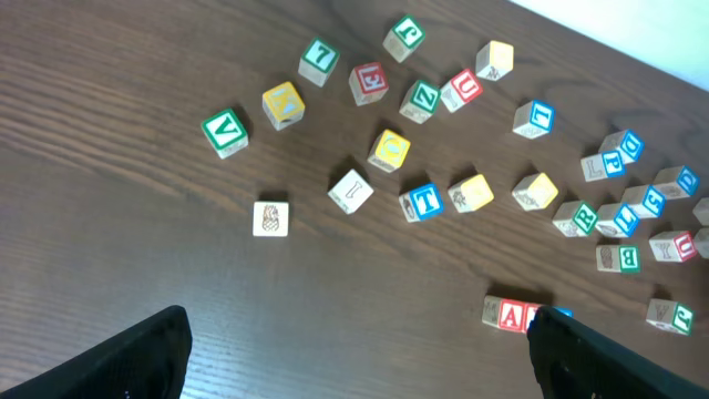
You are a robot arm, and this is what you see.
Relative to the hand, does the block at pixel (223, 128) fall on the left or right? left
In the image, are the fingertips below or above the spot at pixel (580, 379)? above
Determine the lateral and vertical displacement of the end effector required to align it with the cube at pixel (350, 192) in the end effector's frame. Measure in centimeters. left: 1 cm / down: 7 cm
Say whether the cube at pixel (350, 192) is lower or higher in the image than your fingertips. higher
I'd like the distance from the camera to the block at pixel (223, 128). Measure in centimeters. 32 cm
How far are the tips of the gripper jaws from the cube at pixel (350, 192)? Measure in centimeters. 25 cm
